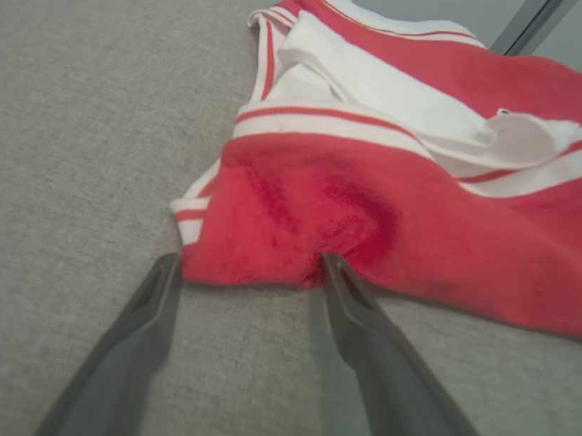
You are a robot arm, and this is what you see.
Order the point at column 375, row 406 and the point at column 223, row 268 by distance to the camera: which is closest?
point at column 375, row 406
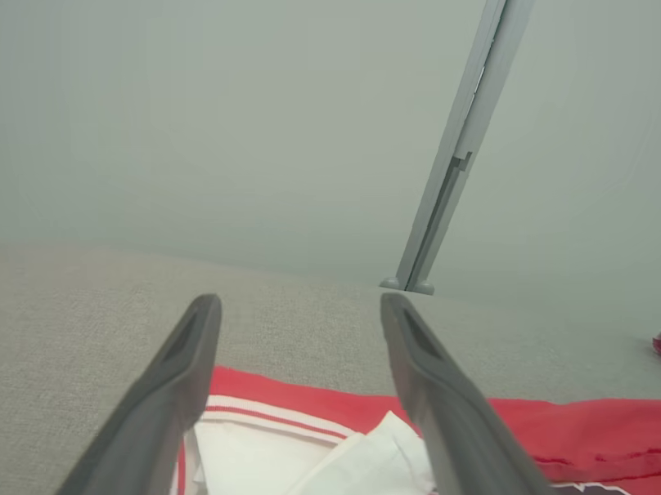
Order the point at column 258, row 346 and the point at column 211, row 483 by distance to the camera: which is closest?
point at column 211, row 483
